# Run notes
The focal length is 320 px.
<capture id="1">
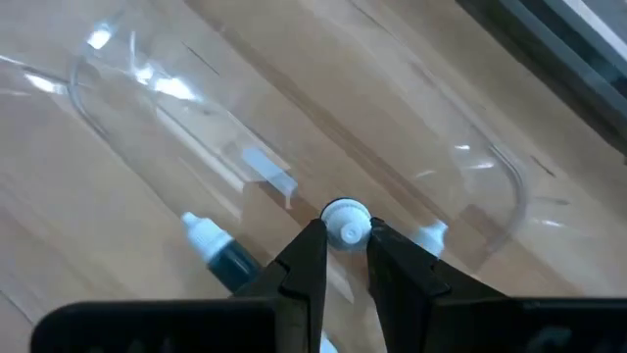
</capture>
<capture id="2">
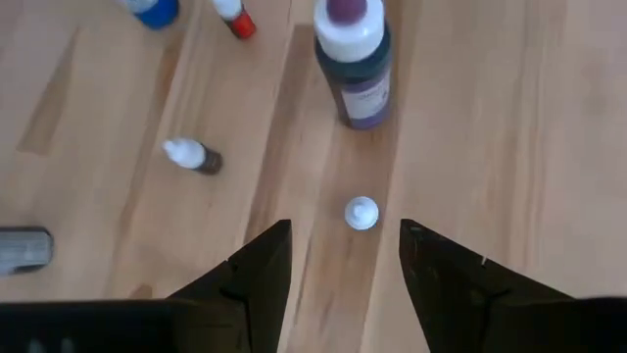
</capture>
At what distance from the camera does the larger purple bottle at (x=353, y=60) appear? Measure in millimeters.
129
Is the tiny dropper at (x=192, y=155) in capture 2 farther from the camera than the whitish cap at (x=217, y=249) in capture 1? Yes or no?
yes
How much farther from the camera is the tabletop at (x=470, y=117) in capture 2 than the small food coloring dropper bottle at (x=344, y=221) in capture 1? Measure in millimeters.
100
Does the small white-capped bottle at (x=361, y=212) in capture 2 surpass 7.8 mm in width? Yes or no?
yes
